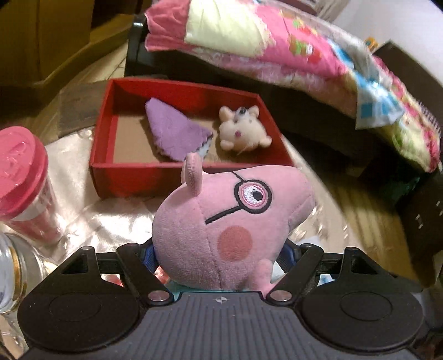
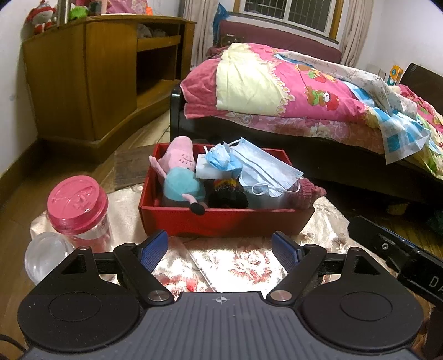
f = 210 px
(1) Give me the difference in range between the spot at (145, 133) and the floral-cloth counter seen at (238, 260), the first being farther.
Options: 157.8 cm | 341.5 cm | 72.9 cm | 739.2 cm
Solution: 72.9 cm
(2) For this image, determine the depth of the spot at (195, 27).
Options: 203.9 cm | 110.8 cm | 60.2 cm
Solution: 203.9 cm
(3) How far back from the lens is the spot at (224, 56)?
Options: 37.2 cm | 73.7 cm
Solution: 73.7 cm
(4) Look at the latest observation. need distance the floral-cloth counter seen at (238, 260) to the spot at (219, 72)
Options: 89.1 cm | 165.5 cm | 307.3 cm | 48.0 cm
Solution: 48.0 cm
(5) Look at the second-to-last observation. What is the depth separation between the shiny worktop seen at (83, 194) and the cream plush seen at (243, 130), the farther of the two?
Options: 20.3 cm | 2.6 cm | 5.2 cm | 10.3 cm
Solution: 10.3 cm
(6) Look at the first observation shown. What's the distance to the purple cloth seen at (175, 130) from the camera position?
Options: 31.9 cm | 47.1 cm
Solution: 31.9 cm
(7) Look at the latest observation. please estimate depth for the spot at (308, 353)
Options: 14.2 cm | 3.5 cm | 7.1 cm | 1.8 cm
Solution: 3.5 cm
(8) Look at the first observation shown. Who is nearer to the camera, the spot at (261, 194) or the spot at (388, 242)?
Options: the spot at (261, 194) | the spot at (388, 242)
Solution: the spot at (261, 194)
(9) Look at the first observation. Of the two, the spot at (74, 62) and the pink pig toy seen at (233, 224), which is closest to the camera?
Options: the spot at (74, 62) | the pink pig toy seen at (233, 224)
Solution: the pink pig toy seen at (233, 224)
